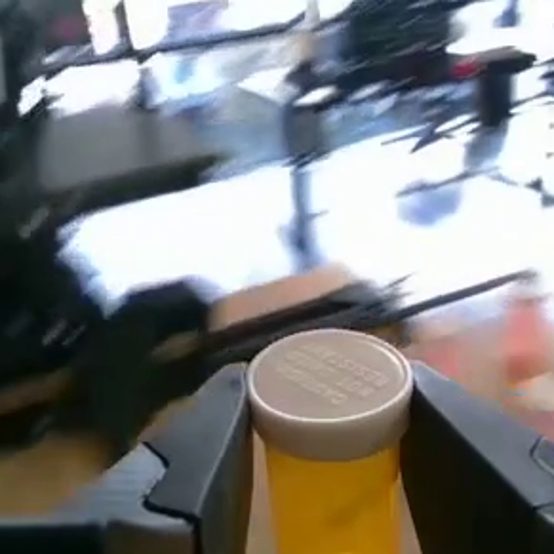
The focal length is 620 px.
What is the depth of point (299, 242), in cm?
303.3
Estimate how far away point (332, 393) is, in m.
0.09
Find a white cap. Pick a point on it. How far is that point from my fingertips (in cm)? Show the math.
Where the fingertips would meet: at (331, 387), depth ≈ 10.9 cm
White cap: at (328, 377), depth ≈ 9.5 cm
Forward = object depth - fingertip depth = 9.5 - 10.9 = -1.4 cm
Right of the fingertips ≈ -0.2 cm
Down from the fingertips ≈ -0.4 cm
Straight-line distance = sqrt(forward^2 + right^2 + down^2) = sqrt((-1.4)^2 + (-0.2)^2 + (-0.4)^2) = 1.5 cm
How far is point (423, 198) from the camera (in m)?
3.35
